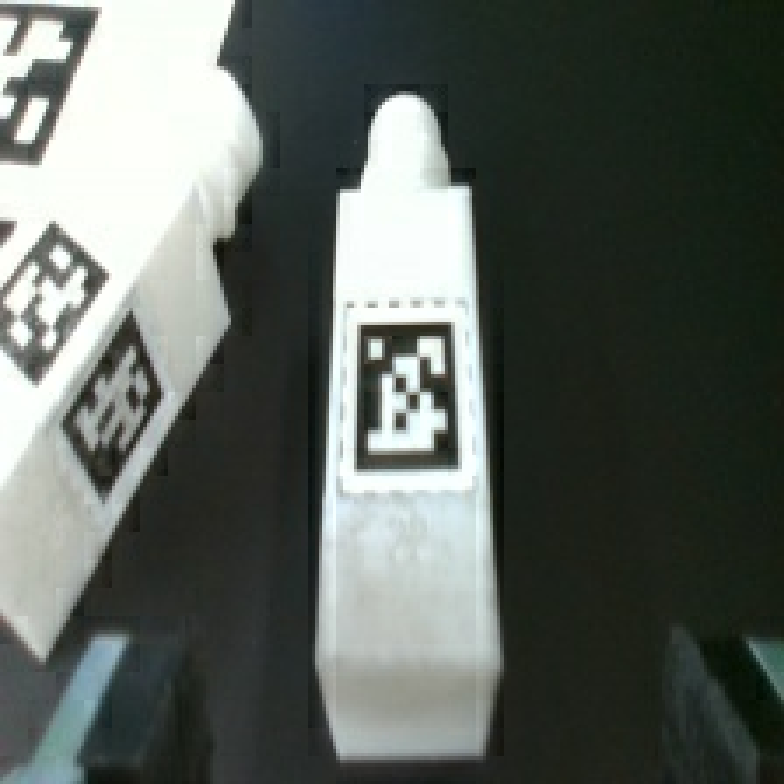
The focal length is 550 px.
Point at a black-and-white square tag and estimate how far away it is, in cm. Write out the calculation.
Position in the image: (106, 421)
Edges: (85, 389), (149, 424)
Size in the image = √((149 - 85)² + (424 - 389)²) = 73 px
True size ≈ 1.8 cm
Depth = focal length × true size / size in the image = 550 × 1.8 / 73 = 13.6 cm
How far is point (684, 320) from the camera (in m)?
0.150
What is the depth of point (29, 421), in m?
0.110
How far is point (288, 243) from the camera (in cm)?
16.4
